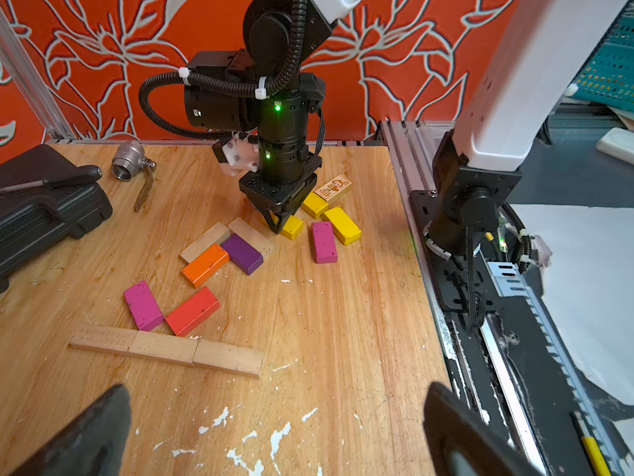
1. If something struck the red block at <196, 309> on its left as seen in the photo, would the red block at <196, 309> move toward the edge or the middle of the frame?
the middle
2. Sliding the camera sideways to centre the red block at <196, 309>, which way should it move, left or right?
left
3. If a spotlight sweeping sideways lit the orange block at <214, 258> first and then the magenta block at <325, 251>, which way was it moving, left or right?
right
